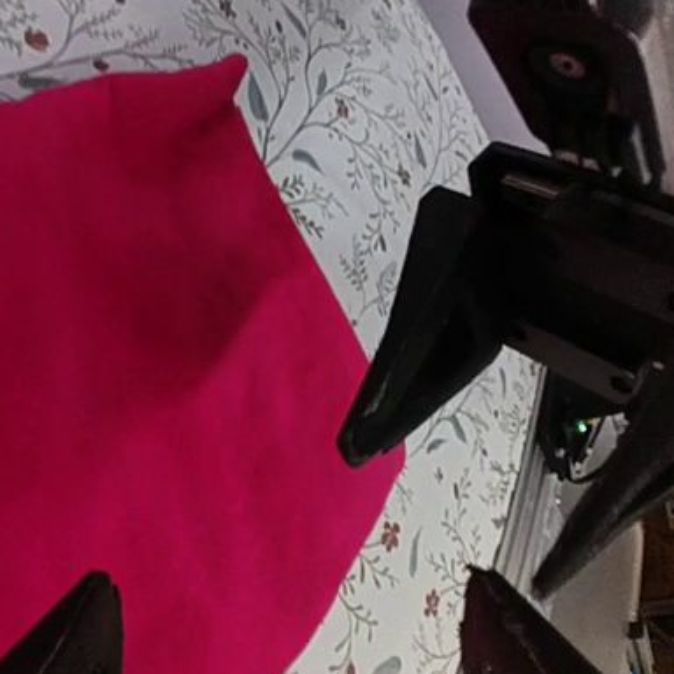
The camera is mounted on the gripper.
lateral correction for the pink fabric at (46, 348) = Left: 73 mm
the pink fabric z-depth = 167 mm
